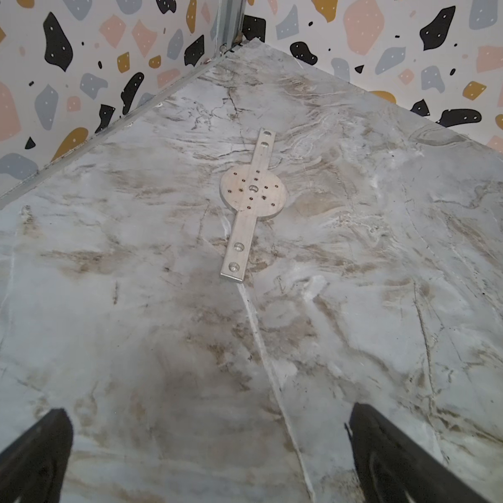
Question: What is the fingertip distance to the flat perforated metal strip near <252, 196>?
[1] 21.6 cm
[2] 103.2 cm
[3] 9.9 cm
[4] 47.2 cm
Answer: [1]

